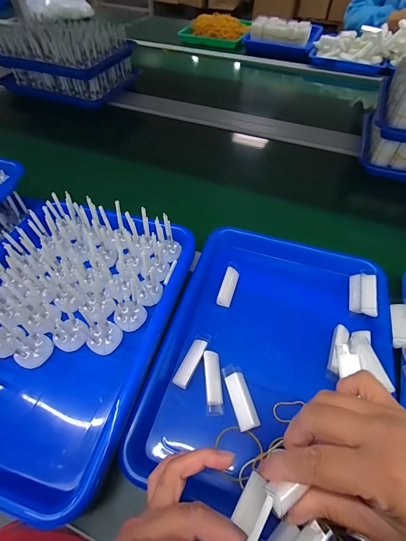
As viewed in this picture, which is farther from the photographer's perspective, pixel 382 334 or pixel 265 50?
pixel 265 50

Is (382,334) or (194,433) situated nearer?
(194,433)

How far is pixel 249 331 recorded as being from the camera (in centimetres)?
36.6

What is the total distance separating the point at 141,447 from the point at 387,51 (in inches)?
48.02

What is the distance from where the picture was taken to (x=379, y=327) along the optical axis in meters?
0.340

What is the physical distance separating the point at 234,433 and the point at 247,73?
3.894 ft

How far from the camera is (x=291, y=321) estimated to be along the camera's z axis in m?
0.379

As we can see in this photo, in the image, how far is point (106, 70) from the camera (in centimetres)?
72.9

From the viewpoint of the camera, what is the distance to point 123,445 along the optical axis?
0.261m

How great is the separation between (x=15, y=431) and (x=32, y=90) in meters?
0.870

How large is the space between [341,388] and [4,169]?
0.501 metres

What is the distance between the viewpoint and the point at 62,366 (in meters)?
0.310

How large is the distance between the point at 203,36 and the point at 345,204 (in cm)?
88.5

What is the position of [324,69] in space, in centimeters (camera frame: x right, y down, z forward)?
(40.4, -66.6, 94.0)

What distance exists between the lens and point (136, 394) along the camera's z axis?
0.931 ft

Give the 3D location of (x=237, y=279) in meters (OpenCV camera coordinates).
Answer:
(0.048, 0.013, 0.399)

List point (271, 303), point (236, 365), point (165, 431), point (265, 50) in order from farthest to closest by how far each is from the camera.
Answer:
1. point (265, 50)
2. point (271, 303)
3. point (236, 365)
4. point (165, 431)

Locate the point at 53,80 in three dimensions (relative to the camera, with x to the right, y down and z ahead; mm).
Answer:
(-389, -496, 740)

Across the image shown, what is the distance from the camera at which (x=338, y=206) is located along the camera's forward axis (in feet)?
2.346

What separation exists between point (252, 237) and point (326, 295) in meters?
0.135

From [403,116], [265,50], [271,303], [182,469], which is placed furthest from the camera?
[265,50]

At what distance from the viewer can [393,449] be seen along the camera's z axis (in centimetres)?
14.8
